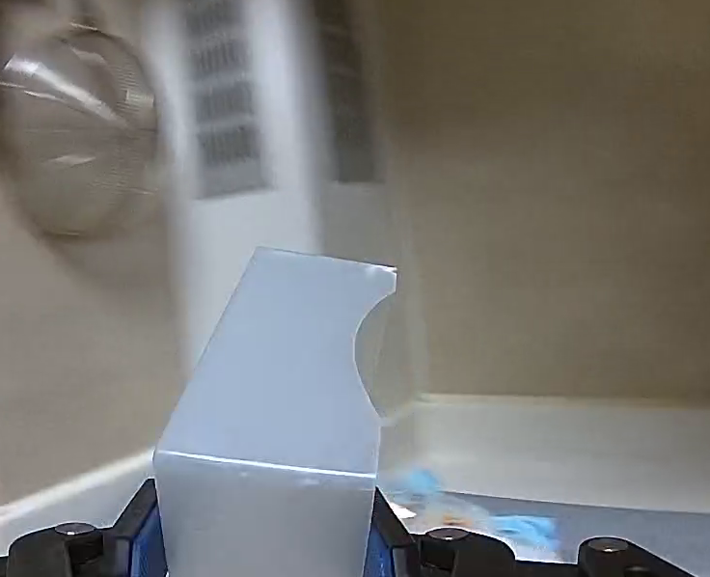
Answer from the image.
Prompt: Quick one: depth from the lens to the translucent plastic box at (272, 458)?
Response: 11 cm

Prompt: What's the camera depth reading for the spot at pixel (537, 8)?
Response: 57 cm

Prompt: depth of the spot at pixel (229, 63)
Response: 57 cm

